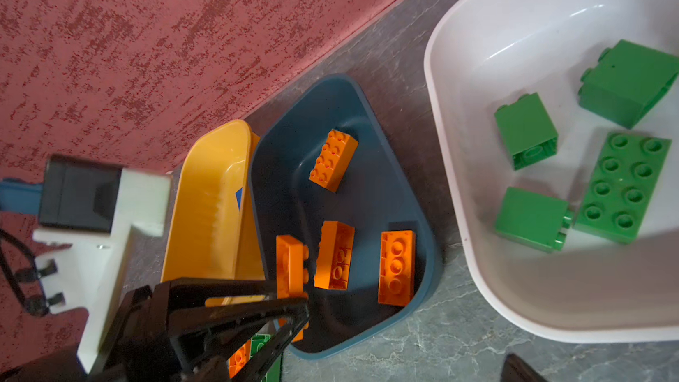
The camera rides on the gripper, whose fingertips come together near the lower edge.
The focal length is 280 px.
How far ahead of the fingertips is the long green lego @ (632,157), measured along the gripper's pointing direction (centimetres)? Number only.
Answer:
11.4
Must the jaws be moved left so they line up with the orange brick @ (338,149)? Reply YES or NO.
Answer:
YES
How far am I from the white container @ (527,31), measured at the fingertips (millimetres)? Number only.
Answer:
292
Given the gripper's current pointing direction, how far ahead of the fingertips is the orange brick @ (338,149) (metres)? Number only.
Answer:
0.255
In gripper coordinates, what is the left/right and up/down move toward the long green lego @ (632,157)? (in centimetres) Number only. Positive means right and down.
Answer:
(+17.9, -3.8)
